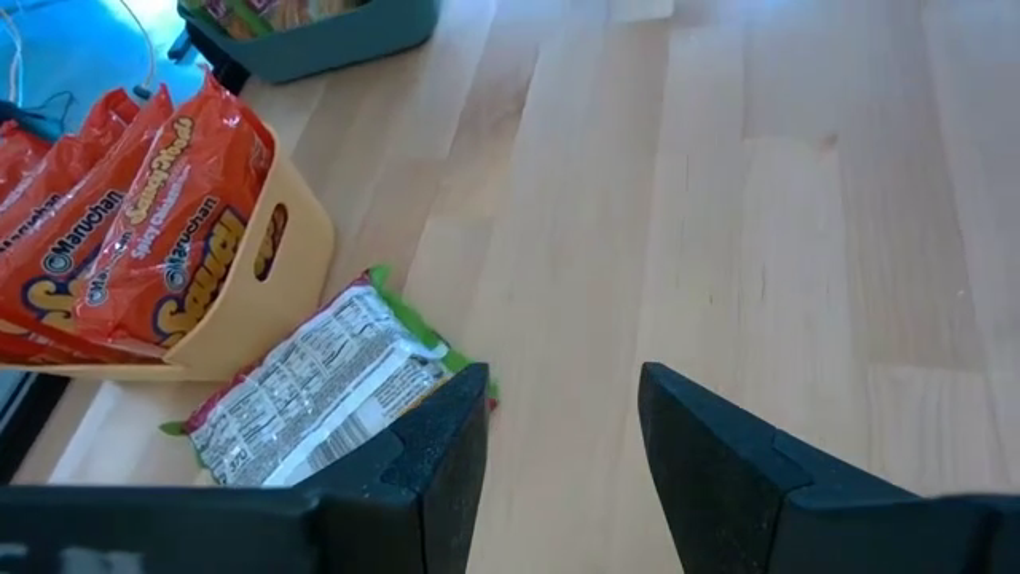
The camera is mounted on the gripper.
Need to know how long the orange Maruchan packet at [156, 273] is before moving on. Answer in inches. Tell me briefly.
It's 5.1in long.

